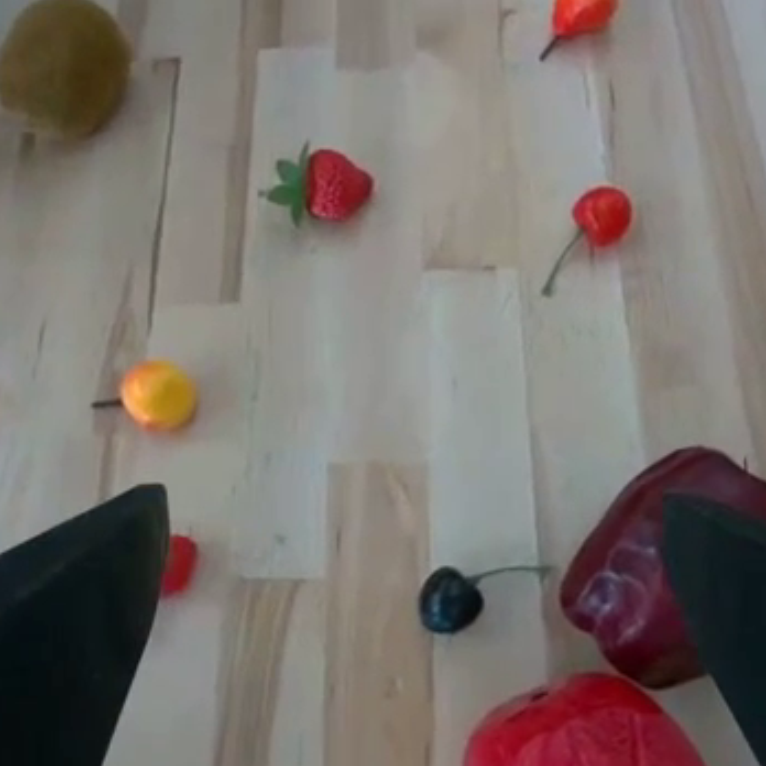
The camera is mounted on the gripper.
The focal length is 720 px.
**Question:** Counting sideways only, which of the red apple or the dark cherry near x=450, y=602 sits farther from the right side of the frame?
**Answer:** the dark cherry

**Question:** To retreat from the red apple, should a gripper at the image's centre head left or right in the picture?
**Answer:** left

